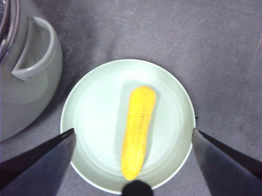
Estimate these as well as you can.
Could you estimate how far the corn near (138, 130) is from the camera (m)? The depth is 0.26 meters.
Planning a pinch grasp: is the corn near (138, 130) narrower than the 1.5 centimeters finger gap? no
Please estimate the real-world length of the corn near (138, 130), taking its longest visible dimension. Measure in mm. Maybe 136 millimeters.
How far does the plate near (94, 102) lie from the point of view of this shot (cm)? It's about 30 centimeters away.
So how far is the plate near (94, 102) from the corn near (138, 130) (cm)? I'd say 9 centimeters.
